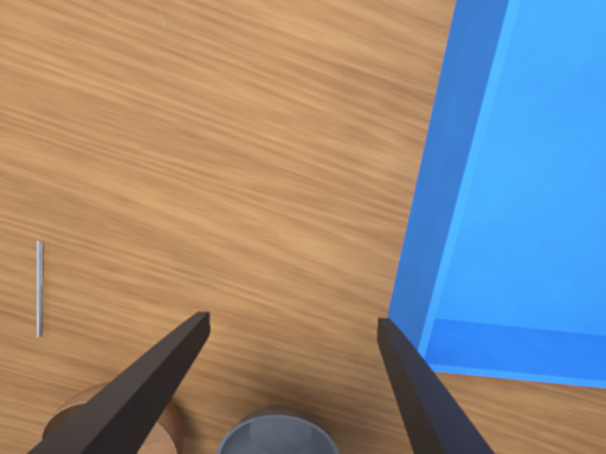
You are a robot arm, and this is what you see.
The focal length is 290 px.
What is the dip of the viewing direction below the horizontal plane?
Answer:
74 deg
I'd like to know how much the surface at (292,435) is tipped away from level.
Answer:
0 deg
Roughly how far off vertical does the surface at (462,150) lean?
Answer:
0 deg
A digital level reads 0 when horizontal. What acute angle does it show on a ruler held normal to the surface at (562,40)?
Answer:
90 deg
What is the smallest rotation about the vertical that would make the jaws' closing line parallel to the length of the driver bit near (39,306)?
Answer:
77 deg
